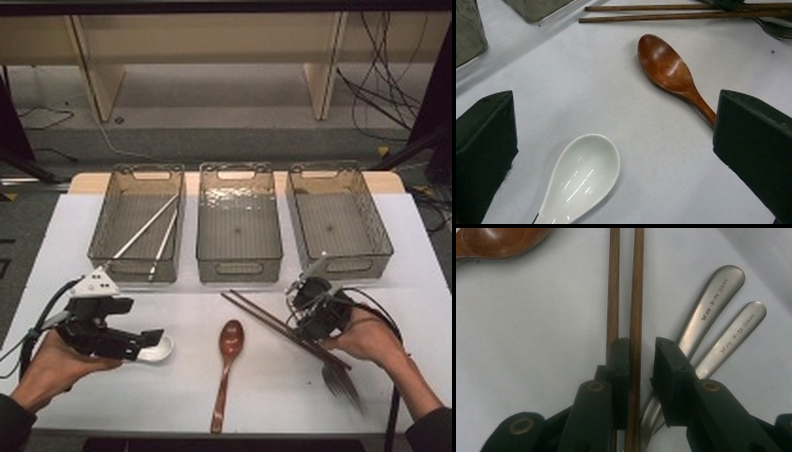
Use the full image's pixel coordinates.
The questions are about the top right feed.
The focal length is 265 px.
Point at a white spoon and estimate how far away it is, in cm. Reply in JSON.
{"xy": [580, 180], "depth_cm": 18.4}
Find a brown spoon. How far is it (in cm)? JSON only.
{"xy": [672, 73], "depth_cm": 23.6}
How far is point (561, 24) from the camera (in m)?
0.27
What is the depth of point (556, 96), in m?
0.23
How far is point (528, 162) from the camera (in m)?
0.20
